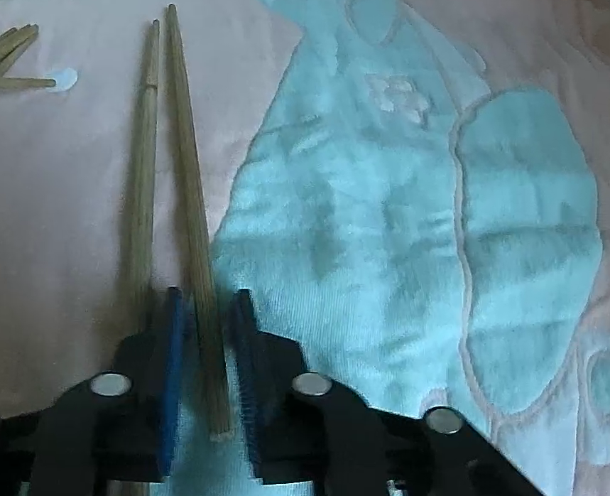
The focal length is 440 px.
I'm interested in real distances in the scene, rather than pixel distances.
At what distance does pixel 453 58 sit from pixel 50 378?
0.26 metres

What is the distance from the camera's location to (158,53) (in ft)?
0.65

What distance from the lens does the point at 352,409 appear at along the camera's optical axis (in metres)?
0.08

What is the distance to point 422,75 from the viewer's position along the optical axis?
22.4cm

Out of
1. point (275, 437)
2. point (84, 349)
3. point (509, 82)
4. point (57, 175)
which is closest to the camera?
point (275, 437)

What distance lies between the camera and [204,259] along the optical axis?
13.6cm

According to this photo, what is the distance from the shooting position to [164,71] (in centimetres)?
19.1

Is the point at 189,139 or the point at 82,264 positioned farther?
the point at 189,139

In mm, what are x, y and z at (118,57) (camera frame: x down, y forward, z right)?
(-98, 194, -94)

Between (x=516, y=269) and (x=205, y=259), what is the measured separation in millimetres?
115

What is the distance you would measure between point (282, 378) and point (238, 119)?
0.406 ft

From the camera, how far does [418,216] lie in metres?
0.16

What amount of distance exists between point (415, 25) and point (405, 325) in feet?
0.71

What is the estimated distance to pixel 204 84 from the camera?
0.19 meters

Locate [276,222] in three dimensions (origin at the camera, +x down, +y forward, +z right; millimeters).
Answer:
(-9, 151, -10)

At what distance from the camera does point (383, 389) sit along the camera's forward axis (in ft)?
0.40

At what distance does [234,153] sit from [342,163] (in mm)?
43

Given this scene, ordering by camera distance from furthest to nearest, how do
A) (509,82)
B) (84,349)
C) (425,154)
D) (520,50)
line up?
(520,50), (509,82), (425,154), (84,349)

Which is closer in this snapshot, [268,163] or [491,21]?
[268,163]

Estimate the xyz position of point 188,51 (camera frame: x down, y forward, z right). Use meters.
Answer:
(-0.102, 0.205, -0.058)

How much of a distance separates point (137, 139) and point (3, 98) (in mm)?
83

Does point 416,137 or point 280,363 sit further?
point 416,137

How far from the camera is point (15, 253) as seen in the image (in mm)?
125
